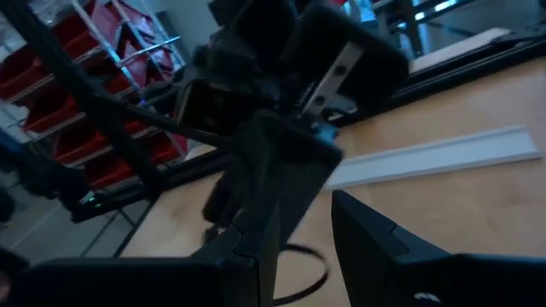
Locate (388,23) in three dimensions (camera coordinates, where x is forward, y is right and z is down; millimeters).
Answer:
(1906, 784, -904)

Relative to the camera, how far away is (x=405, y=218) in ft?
0.920

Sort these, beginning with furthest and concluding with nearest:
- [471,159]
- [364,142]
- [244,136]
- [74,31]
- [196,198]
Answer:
[74,31]
[196,198]
[364,142]
[471,159]
[244,136]

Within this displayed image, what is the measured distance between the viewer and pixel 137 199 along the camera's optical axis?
598 mm

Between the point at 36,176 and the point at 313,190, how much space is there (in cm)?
67.7

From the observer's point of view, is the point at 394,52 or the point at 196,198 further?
the point at 196,198

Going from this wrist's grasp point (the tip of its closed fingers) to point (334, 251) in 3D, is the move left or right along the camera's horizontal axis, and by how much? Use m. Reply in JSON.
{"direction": "right", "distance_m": 0.051}

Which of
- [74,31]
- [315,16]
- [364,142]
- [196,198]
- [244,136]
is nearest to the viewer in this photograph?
[315,16]

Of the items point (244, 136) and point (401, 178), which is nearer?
point (244, 136)

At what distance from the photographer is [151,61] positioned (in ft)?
6.496

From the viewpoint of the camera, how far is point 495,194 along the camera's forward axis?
25.7cm

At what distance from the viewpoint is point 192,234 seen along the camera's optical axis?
1.399 feet

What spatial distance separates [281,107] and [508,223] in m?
0.218

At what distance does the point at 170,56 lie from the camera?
227.4 centimetres

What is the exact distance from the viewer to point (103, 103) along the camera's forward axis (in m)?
0.497

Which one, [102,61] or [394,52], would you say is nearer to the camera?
[394,52]

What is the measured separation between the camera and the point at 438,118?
384 millimetres

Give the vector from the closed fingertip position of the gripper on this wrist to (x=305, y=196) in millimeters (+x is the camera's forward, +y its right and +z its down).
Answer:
(45, 6, 5)

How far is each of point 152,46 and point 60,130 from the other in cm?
87.0

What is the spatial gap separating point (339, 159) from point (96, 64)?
1.945m

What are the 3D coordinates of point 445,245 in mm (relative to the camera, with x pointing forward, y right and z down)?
(240, 148, 79)

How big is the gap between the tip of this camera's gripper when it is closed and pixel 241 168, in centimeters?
9.1

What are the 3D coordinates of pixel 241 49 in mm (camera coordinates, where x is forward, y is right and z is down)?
(191, -24, -72)

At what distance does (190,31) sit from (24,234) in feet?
8.427

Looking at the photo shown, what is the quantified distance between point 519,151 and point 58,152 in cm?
244.7

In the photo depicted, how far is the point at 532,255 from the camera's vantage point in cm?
20.5

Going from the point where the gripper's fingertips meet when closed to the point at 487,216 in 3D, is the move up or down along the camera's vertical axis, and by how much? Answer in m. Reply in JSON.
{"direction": "down", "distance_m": 0.037}
